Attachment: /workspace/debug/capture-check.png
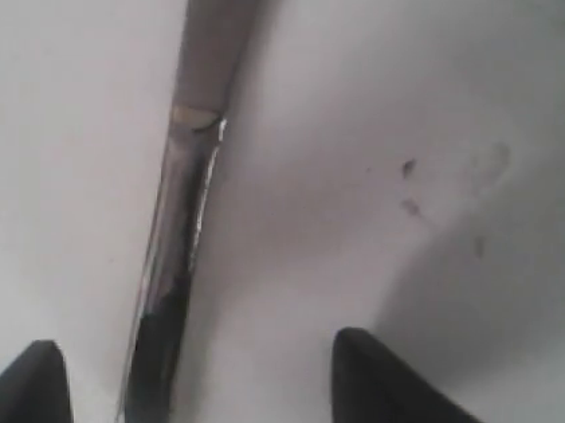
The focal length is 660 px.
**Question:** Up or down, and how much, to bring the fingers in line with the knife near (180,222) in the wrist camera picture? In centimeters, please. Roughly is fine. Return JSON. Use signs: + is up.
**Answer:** {"up_cm": 3}

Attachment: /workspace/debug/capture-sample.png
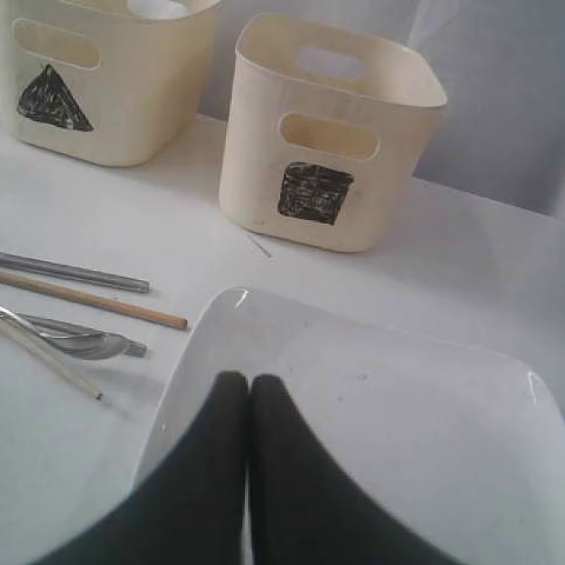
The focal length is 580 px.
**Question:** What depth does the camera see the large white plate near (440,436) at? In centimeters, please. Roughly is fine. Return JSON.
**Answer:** {"answer_cm": 36}

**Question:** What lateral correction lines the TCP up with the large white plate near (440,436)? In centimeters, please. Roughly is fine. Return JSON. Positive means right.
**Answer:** {"right_cm": 12}

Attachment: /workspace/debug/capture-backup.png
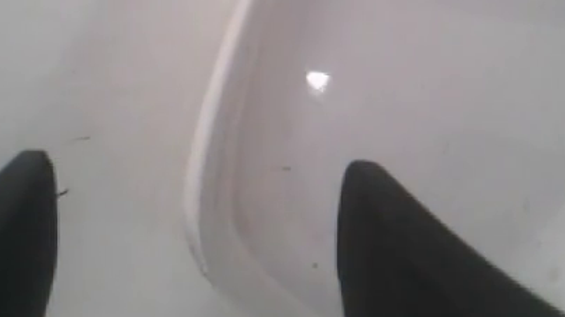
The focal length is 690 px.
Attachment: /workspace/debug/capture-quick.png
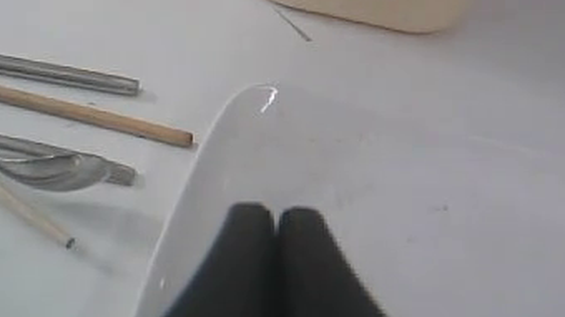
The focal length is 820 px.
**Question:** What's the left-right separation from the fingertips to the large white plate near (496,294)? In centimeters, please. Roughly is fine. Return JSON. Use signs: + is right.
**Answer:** {"right_cm": 10}

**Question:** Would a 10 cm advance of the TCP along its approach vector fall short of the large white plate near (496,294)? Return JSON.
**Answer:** {"answer": true}

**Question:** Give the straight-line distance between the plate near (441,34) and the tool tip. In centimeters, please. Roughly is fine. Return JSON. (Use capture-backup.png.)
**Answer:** {"answer_cm": 15}

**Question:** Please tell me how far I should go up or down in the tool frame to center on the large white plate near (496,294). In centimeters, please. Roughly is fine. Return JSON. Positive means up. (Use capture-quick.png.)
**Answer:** {"up_cm": -15}

